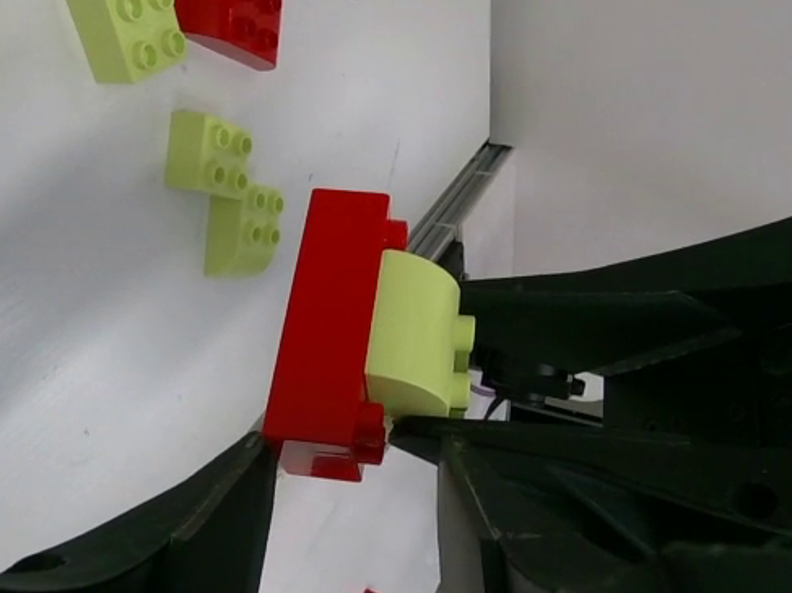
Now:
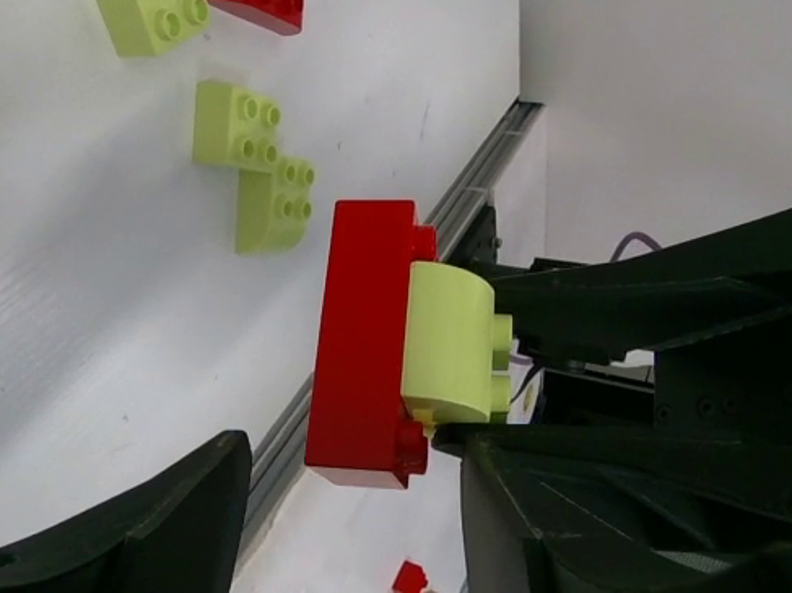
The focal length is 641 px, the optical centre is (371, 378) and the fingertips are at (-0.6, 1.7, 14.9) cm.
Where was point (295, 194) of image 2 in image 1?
[264, 220]
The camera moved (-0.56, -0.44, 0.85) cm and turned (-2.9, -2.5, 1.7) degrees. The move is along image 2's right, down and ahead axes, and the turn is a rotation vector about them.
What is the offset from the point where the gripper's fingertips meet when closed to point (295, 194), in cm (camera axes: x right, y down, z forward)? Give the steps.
Match in image 1: (264, 220)
Lens distortion: small
With the camera's turn undone = (264, 220) rotated by (2.9, 2.5, -1.7) degrees = (286, 189)
Disparity in x = 286 − 295 = -9 px, too small to triangulate
Depth by eye ≈ 30.9 cm
Right of the camera = (x − centre x) × depth / focal length = (295 − 371) × 30.9 / 641 = -3.7 cm
Down from the camera = (y − centre y) × depth / focal length = (194 − 378) × 30.9 / 641 = -8.9 cm
Offset = (right, down, depth) − fingertips = (-3.7, -8.9, 30.9) − (-0.6, 1.7, 14.9) = (-3.1, -10.6, 16.0) cm
Would the fingertips close on that exact spot? no
